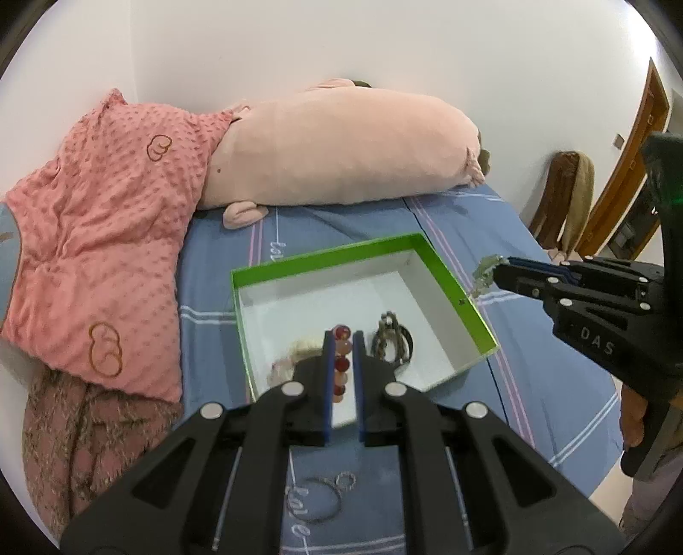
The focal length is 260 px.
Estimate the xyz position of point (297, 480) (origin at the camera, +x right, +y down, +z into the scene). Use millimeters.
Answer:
(-48, 228, 219)

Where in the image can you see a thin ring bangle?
(327, 498)

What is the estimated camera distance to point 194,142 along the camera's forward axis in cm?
38.6

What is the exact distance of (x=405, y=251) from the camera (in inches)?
15.66

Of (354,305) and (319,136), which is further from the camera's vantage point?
(319,136)

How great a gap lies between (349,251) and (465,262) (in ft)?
0.80

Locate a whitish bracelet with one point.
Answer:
[295, 354]

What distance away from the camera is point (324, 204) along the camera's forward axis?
0.50 meters

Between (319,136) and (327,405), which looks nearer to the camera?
(327,405)

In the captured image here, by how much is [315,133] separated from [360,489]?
536 millimetres

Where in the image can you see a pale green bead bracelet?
(485,273)

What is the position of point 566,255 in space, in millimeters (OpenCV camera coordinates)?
(1320, -100, 1114)

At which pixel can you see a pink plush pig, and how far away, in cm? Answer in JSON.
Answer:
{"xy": [337, 150], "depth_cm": 43.1}

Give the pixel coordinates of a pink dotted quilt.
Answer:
(98,239)

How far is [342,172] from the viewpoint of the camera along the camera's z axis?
17.50 inches

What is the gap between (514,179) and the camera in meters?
0.87

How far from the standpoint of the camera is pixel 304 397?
76mm

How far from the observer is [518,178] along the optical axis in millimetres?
868

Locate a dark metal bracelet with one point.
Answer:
(393, 335)

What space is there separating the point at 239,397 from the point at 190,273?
213 mm

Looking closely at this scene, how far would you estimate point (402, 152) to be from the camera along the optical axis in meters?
0.45

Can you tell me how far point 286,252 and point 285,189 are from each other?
119 millimetres

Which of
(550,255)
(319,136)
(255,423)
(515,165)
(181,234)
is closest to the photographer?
(255,423)
